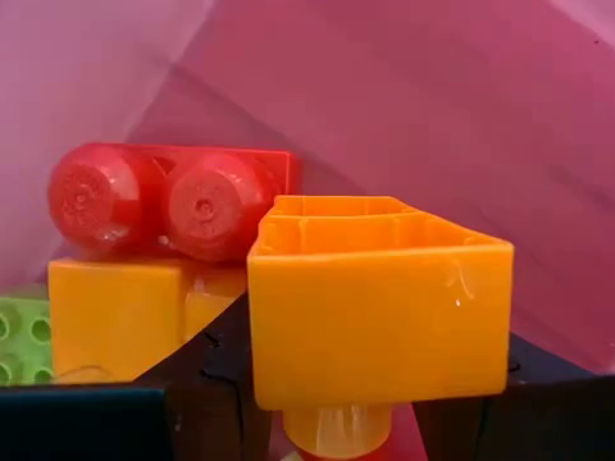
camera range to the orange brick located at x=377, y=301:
6 cm
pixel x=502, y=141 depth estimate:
12 cm
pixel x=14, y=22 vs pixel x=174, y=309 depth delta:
4 cm
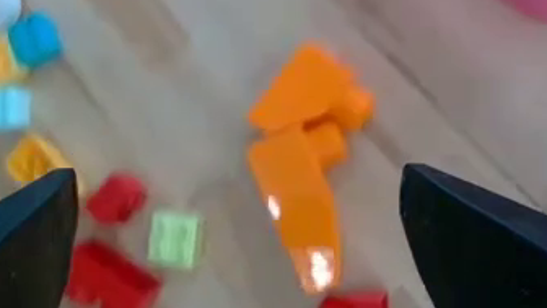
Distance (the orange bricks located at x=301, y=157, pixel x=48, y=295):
25 cm
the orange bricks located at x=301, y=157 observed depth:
33 cm
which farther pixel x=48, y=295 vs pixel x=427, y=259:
pixel x=427, y=259
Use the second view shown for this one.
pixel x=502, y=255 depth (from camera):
9 cm
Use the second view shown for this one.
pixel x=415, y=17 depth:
35 cm
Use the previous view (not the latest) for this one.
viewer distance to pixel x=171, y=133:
14 cm
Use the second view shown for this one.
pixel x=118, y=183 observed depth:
35 cm
